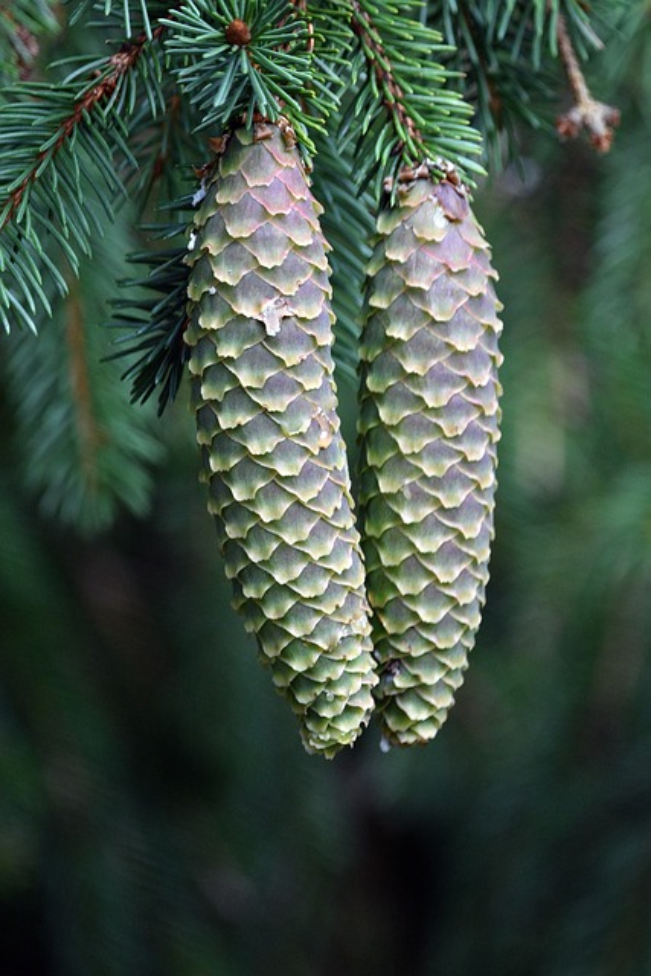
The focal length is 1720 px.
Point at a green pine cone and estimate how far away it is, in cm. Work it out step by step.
Location: (278, 435)
Endpoints: (237, 133), (328, 755)
Size in the image = √((328 − 237)² + (755 − 133)²) = 629 px
Real size ≈ 11.9 cm
Distance from the camera = focal length × real size / size in the image = 1720 × 11.9 / 629 = 32.5 cm
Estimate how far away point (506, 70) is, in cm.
41.0
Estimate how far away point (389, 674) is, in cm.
34.5
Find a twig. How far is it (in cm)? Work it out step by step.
Location: (583, 101)
Endpoints: (558, 17), (601, 151)
Size in the image = √((601 − 558)² + (151 − 17)²) = 141 px
Real size ≈ 3.3 cm
Distance from the camera = focal length × real size / size in the image = 1720 × 3.3 / 141 = 40.3 cm
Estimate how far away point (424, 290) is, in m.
0.337
